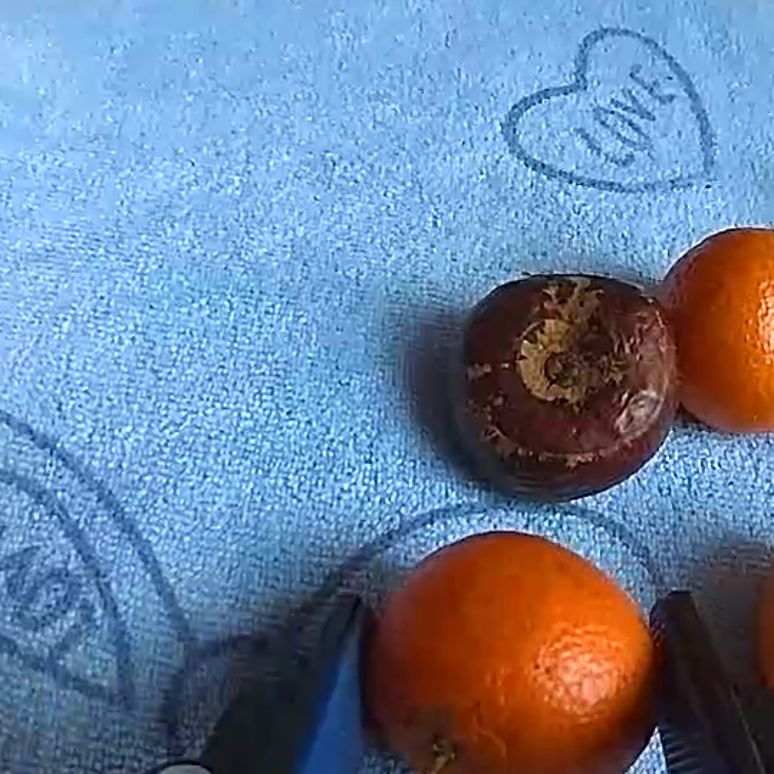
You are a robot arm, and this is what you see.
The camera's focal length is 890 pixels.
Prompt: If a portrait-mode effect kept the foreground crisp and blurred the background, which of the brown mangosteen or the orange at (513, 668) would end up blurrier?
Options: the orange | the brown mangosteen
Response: the brown mangosteen

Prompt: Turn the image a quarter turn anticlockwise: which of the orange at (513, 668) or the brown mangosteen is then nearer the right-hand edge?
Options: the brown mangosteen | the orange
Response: the orange

